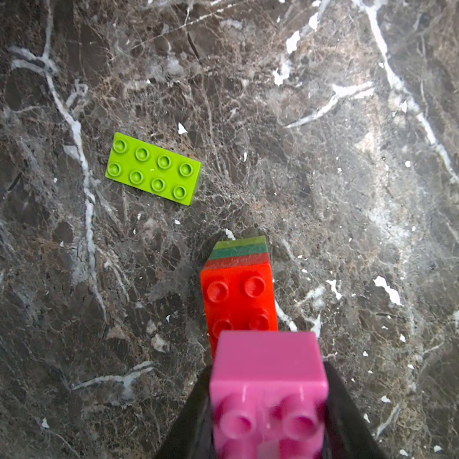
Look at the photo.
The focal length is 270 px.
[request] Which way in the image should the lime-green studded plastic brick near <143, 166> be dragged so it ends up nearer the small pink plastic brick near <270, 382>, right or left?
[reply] Right
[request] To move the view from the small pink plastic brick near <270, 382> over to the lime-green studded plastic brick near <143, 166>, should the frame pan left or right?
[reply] Left
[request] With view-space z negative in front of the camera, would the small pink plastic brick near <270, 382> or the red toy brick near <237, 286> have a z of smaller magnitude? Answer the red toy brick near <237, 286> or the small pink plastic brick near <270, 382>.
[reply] The small pink plastic brick
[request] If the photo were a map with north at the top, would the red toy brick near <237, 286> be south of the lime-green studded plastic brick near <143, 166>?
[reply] Yes
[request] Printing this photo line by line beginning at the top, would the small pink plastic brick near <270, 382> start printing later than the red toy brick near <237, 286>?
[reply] Yes
